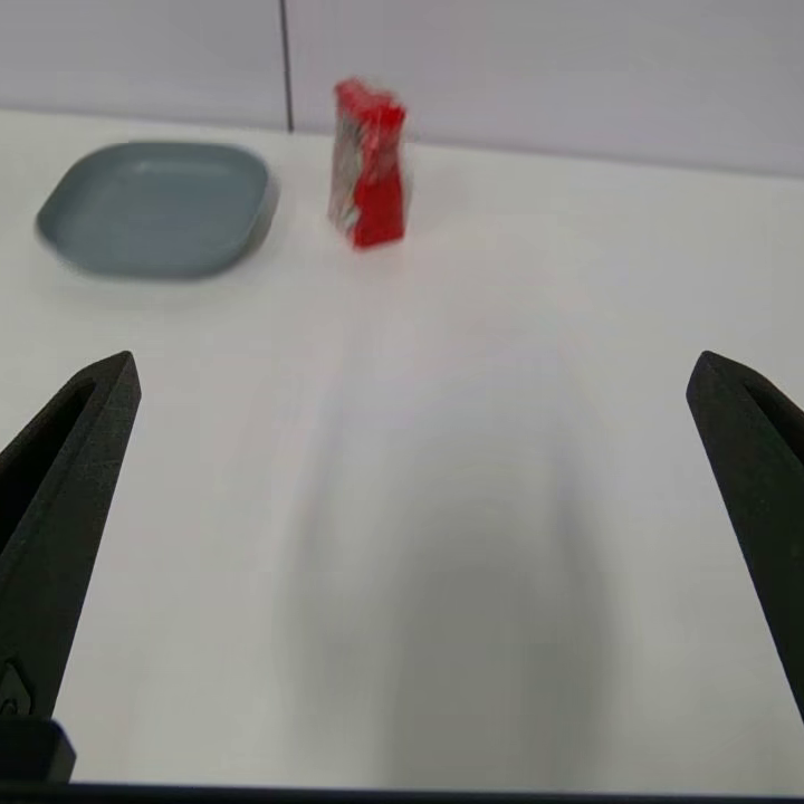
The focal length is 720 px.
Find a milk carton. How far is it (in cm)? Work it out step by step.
Pixel: (365, 161)
Edges: (365, 248), (373, 88)
Size in the image = √((373 - 365)² + (248 - 88)²) = 160 px
Real size ≈ 9.3 cm
Depth = focal length × real size / size in the image = 720 × 9.3 / 160 = 41.9 cm
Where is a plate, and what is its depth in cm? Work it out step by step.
Pixel: (152, 208)
Edges: (42, 206), (273, 214)
Size in the image = √((273 - 42)² + (214 - 206)²) = 231 px
Real size ≈ 15.0 cm
Depth = focal length × real size / size in the image = 720 × 15.0 / 231 = 46.8 cm
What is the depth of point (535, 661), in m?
0.264
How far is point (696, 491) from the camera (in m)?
0.318
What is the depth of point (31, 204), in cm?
49.2
